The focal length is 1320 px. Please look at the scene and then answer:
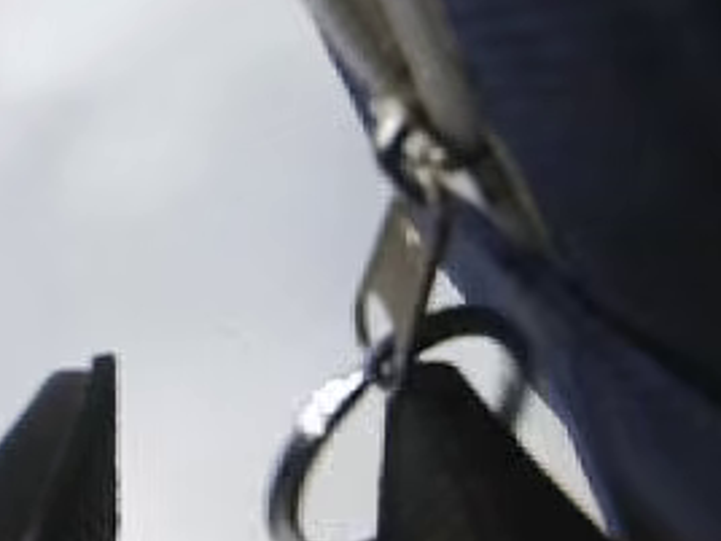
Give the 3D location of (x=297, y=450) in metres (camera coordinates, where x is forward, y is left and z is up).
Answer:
(0.219, 0.010, -0.029)

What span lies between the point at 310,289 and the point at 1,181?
0.090 meters

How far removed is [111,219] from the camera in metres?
0.274

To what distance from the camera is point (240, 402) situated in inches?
9.24

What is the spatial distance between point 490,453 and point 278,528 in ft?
0.394

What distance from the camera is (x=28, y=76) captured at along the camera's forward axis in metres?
0.314

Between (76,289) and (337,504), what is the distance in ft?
0.260

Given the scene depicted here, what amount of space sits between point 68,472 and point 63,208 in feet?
0.636

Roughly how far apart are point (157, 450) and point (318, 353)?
3.3 cm

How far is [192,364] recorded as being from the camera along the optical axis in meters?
0.244

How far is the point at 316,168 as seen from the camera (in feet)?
0.865

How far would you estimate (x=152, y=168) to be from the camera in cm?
28.0

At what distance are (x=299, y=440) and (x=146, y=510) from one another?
3.1 cm

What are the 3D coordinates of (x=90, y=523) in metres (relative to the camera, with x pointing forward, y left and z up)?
(0.102, 0.021, -0.019)

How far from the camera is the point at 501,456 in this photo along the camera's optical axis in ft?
0.326

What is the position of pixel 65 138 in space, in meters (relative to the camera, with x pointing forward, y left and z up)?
(0.296, 0.067, 0.030)

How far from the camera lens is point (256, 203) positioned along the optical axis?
26.3 cm

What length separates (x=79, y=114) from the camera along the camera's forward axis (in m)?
0.299
